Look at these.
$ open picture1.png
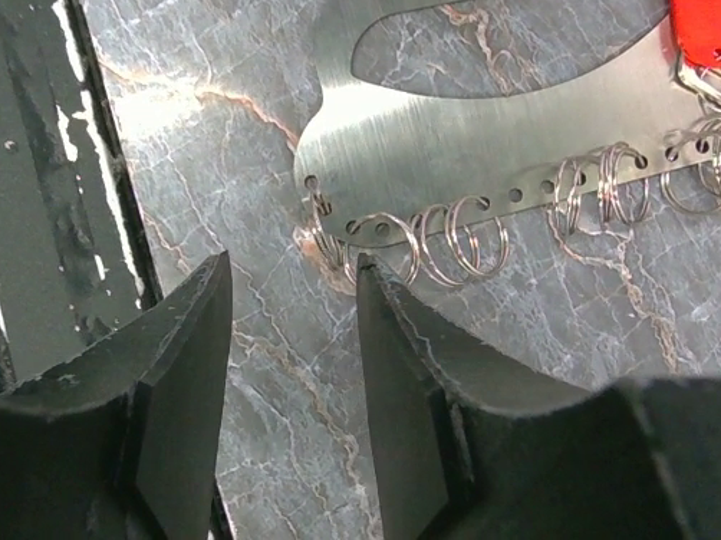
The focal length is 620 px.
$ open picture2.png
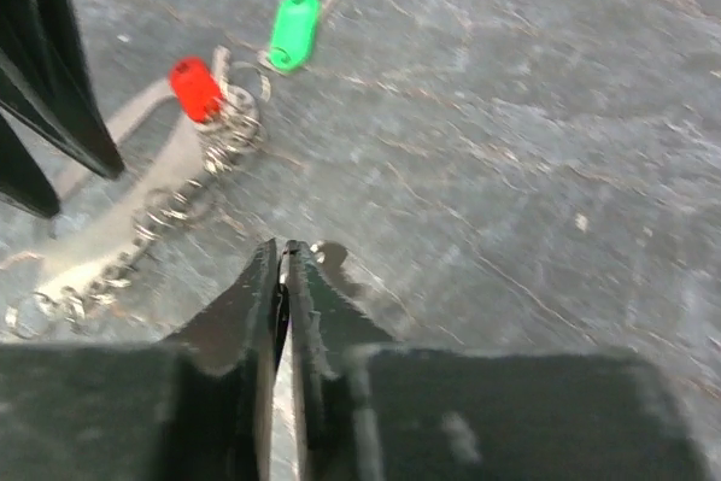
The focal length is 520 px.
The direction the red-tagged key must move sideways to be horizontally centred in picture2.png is right.
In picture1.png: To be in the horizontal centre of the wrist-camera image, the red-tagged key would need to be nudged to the left.
